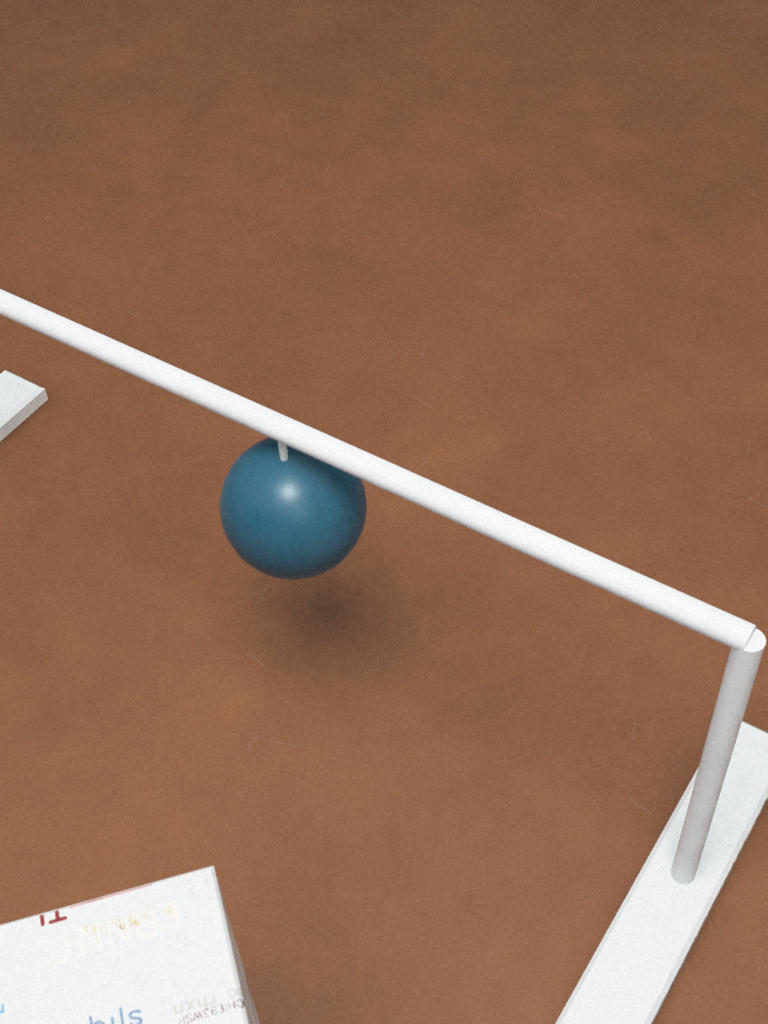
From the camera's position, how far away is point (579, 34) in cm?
98.2

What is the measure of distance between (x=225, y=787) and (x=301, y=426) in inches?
7.38

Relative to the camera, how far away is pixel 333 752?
59.0 centimetres

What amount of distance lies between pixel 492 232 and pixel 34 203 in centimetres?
29.9

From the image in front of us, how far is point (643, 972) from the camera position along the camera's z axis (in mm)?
508

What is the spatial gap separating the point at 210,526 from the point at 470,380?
0.561 ft

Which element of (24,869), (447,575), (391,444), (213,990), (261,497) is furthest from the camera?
(391,444)

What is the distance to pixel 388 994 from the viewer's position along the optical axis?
51.8 cm

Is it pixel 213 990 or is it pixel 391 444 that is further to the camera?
pixel 391 444

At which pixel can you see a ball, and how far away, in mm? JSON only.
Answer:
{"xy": [291, 512], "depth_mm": 488}

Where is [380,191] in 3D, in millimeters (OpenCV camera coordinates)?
(-2, -207, 863)

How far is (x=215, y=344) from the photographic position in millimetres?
771

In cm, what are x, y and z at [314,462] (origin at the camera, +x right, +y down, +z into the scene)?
(-2.6, -1.8, 49.5)

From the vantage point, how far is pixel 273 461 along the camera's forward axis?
0.49m

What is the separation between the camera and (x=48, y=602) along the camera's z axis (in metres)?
0.65

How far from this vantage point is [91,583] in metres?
0.66

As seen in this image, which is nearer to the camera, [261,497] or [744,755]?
[261,497]
